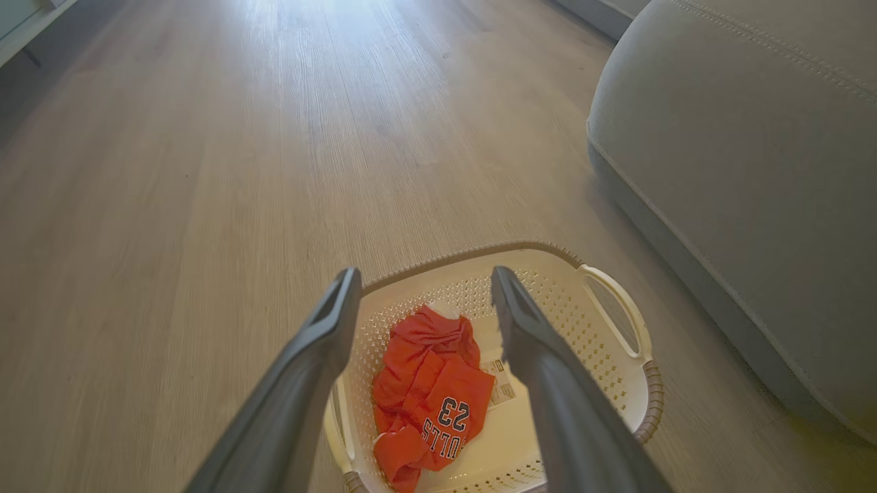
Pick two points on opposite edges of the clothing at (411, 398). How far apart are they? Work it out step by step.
Real size: about 13.8 cm
Edges: (373, 388), (483, 419)
Size in pixels = sqrt((483 - 373)^2 + (419 - 388)^2) = 114 px
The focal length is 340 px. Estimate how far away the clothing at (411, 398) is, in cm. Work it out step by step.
Depth = focal length * real size / size in pixels = 340 * 13.8 / 114 = 41.2 cm
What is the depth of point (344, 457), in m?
0.267
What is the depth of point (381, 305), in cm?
39.4
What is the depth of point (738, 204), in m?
0.350
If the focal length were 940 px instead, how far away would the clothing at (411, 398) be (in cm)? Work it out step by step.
Depth = focal length * real size / size in pixels = 940 * 13.8 / 114 = 113.8 cm
